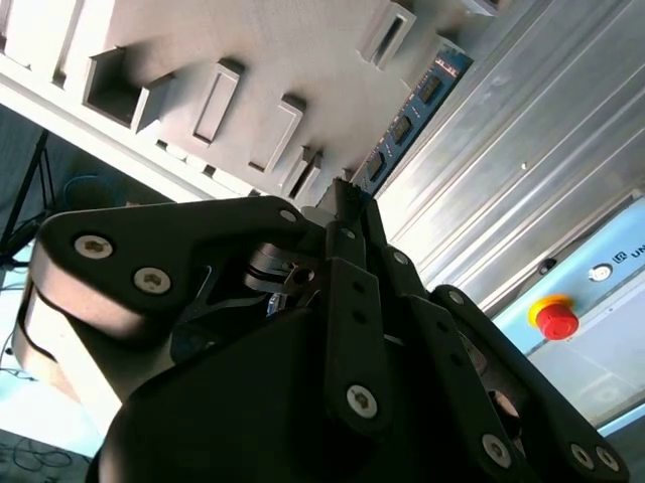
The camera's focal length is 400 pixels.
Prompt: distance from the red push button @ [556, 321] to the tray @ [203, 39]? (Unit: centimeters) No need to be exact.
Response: ~33 cm

